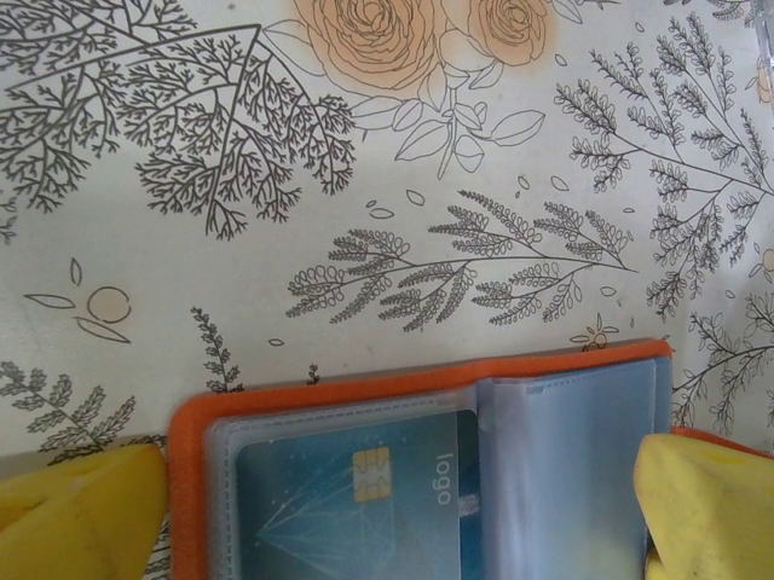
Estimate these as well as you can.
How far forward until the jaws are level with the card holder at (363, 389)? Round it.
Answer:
2 centimetres.
